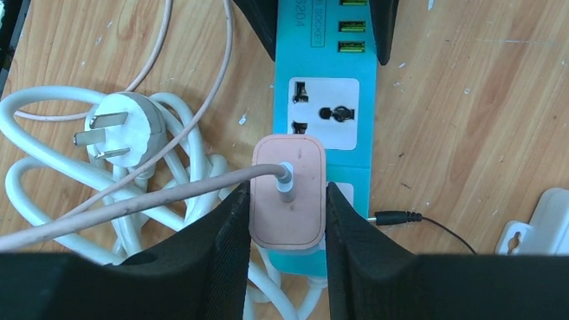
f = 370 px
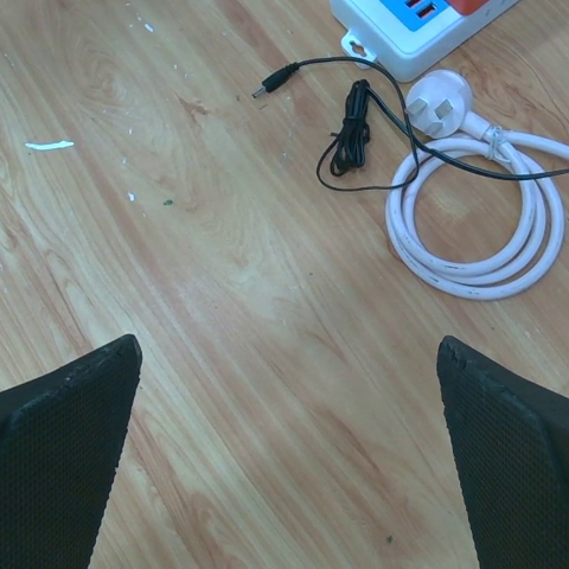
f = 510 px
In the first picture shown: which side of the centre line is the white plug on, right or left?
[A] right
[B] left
B
